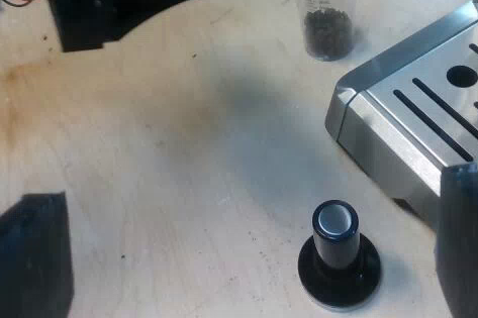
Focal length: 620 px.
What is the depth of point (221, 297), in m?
0.39
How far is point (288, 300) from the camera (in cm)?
38.0
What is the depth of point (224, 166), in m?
0.45
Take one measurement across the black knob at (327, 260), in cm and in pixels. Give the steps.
True size ≈ 4.8 cm
Edges: (299, 276), (368, 239)
Size in the image = sqrt((368 - 299)^2 + (276 - 239)^2) = 78 px
